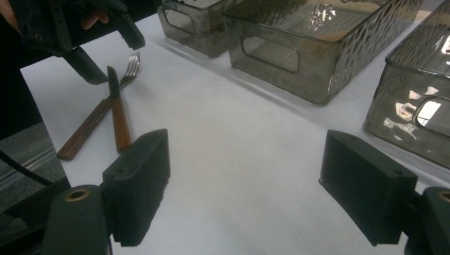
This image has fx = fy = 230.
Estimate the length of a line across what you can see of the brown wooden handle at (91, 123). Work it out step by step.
Real size: about 9.4 cm
Endpoints: (61, 159), (110, 101)
Size in pixels = sqrt((110 - 61)^2 + (159 - 101)^2) = 76 px
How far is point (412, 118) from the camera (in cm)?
17.9
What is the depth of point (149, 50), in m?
0.411
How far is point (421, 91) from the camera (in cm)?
16.3
